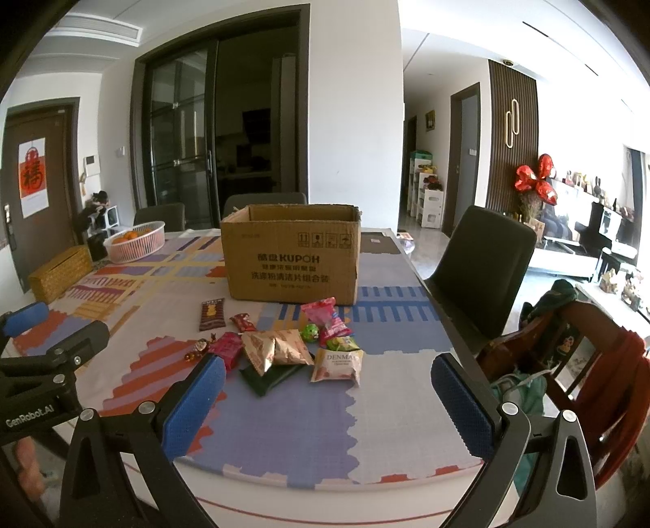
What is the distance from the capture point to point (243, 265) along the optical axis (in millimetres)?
415

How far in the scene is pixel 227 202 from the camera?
3.305 feet

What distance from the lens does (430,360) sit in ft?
1.048

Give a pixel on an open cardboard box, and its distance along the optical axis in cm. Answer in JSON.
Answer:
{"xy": [293, 260], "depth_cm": 40.3}

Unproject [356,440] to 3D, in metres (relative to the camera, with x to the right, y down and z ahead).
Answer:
(0.029, 0.165, 0.218)

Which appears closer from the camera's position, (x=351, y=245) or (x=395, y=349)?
(x=395, y=349)

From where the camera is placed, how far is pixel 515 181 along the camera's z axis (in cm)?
196.5

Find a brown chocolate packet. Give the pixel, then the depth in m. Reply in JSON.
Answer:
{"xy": [212, 314], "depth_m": 0.399}

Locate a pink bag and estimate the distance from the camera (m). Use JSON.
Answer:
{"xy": [327, 319], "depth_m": 0.360}

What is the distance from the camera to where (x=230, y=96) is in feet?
4.736

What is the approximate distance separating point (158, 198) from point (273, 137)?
1155mm

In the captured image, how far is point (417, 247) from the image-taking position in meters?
2.891

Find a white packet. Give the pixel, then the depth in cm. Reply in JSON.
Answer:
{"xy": [337, 366], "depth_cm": 28.7}

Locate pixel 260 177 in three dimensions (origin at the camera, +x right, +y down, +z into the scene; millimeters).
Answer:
(-541, -811, 1818)

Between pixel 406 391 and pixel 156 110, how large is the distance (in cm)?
245.8

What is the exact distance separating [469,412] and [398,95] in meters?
1.720

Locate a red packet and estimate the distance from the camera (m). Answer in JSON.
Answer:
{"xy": [228, 347], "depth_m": 0.319}

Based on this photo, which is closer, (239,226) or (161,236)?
(239,226)

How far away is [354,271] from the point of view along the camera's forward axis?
0.405m

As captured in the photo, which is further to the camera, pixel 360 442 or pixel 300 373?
pixel 300 373

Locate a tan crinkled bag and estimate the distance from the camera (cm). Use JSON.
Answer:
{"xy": [276, 348], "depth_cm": 28.7}

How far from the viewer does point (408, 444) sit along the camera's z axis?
0.208 metres

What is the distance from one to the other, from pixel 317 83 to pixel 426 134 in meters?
3.410
